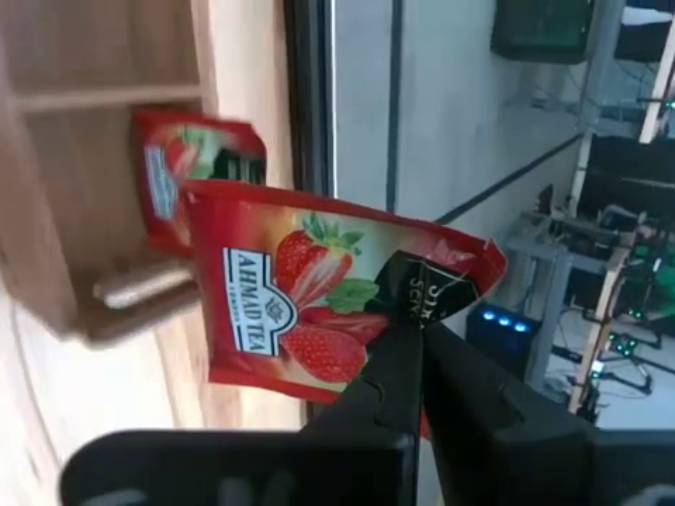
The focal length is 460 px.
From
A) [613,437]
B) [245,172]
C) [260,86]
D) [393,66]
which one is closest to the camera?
[613,437]

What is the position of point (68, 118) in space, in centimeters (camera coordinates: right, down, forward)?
(-10.5, -5.3, 18.9)

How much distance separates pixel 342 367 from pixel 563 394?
3.893 meters

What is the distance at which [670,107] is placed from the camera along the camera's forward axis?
227.9 cm

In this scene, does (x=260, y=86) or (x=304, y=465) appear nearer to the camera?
(x=304, y=465)

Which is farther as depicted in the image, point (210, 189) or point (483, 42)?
point (483, 42)

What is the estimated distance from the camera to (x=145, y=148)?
0.193 metres

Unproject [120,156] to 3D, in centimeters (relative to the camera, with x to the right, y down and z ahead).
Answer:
(-9.1, -4.1, 20.0)

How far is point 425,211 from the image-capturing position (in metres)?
2.354

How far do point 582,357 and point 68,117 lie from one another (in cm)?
358.4

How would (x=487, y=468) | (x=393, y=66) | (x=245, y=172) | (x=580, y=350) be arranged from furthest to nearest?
1. (x=580, y=350)
2. (x=393, y=66)
3. (x=245, y=172)
4. (x=487, y=468)

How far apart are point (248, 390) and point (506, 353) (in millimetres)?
3348

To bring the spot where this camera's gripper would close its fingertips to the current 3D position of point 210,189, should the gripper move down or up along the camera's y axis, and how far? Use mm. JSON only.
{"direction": "up", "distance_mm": 33}

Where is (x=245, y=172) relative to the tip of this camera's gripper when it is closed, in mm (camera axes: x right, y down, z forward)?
(-56, -51, 77)

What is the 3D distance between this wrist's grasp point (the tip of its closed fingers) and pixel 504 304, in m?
3.985

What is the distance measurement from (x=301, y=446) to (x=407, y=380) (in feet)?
0.133

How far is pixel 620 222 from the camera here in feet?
12.772

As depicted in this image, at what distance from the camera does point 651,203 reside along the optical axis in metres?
3.703

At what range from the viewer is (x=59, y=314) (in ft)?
0.560

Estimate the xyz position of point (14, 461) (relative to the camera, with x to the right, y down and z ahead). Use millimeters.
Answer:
(-148, 97, 223)

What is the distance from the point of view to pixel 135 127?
0.191m

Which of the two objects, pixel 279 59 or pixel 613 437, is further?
pixel 279 59

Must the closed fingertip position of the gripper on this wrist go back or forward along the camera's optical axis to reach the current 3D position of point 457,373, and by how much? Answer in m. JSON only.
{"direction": "back", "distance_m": 0.032}

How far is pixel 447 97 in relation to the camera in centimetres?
220.4

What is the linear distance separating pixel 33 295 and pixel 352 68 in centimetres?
159.2

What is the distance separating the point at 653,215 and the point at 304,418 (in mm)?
4339

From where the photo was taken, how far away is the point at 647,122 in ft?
7.161
